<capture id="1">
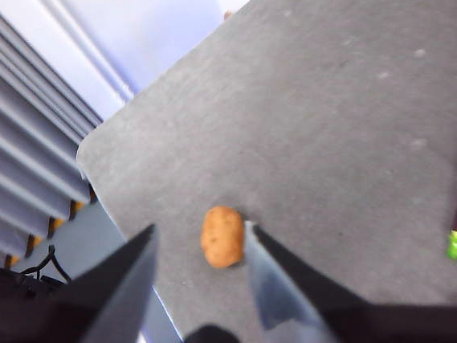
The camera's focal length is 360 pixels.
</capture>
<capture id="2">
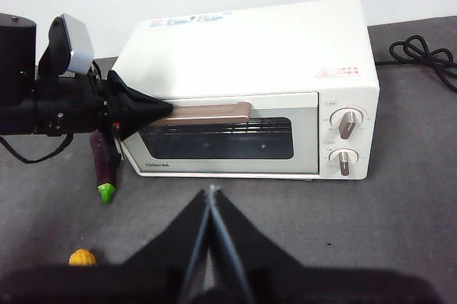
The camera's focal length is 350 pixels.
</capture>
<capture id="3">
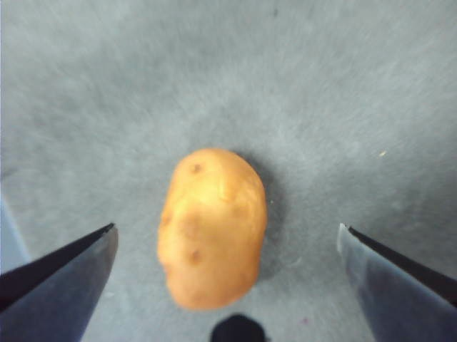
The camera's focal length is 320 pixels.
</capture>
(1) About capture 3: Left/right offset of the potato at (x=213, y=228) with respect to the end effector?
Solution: Best guess: 11mm left.
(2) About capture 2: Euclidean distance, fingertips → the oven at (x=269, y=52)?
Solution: Looks like 368mm.
